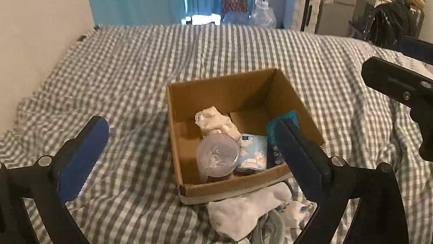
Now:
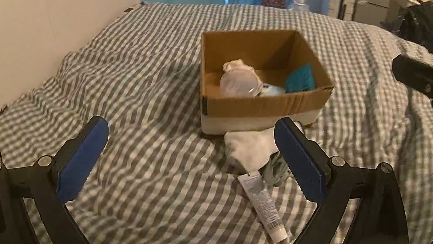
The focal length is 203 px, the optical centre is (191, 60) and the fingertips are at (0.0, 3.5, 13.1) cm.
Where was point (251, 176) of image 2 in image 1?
out of view
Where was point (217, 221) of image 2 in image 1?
out of view
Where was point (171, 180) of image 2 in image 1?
out of view
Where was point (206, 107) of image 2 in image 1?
[184, 193]
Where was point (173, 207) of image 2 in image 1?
out of view
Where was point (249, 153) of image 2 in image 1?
[237, 226]
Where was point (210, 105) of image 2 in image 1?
[189, 192]
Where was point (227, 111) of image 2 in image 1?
[208, 191]
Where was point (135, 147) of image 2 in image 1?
[113, 225]
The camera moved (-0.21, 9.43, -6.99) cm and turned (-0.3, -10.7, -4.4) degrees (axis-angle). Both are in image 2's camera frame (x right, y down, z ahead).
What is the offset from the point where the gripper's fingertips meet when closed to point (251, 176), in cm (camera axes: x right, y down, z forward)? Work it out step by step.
Same point in image 1: out of view, so can't triangulate
Estimated depth ≈ 23.9 cm
Right of the camera ≈ 8.4 cm
Down from the camera ≈ 16.1 cm
Offset = (right, down, depth) - fingertips = (8.4, 16.1, 23.9) - (0.0, 3.5, 13.1) = (8.4, 12.6, 10.8) cm
Between the fingers? no
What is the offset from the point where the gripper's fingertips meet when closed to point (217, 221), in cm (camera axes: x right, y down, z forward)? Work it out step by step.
Same point in image 1: out of view, so can't triangulate
Estimated depth ≈ 18.5 cm
Right of the camera ≈ 3.1 cm
Down from the camera ≈ 19.3 cm
Offset = (right, down, depth) - fingertips = (3.1, 19.3, 18.5) - (0.0, 3.5, 13.1) = (3.1, 15.8, 5.4) cm
Between the fingers? no
